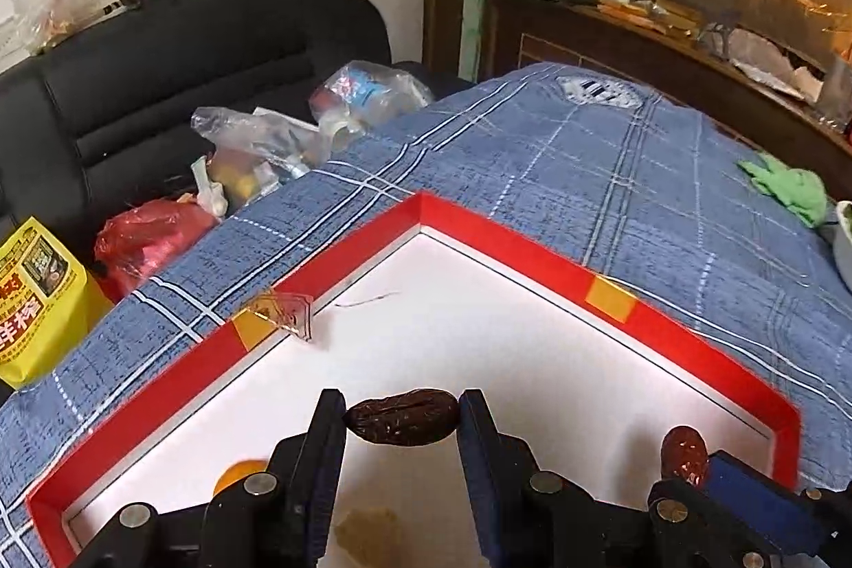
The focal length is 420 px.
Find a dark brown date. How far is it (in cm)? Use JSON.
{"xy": [418, 417], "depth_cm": 11.3}
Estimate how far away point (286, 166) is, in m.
0.721
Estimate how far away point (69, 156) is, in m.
0.667
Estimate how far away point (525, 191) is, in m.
0.279
